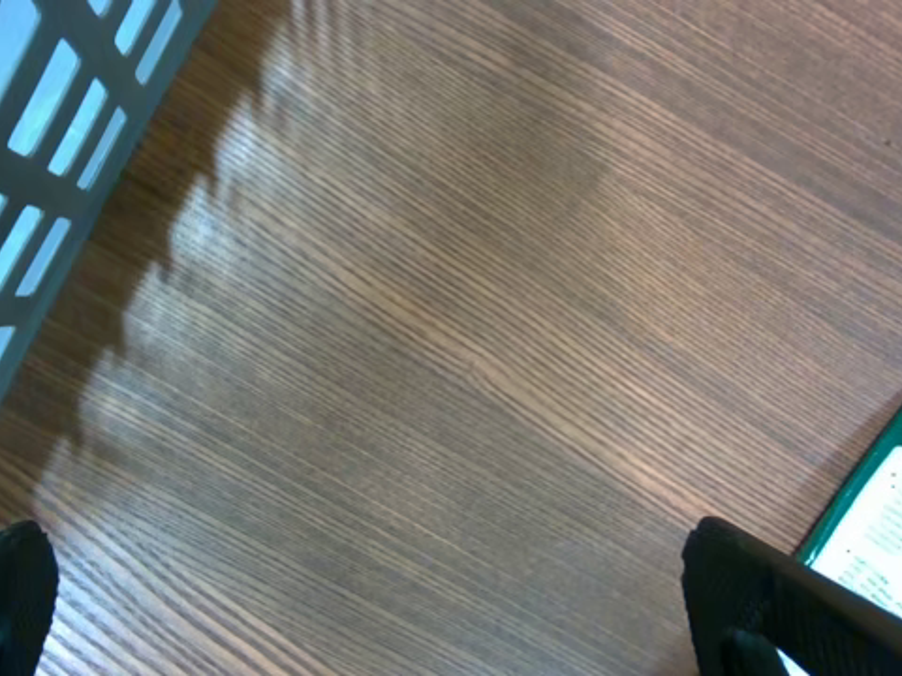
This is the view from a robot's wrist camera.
Prompt: Based on the image, should the gripper go right or left to steer clear of the large green packet at <887, 543>?
Response: left

Prompt: Looking at this image, if the gripper moves 10 inches forward, will the fingertips travel beyond the large green packet at <887, 543>? Return a boolean.
Response: true

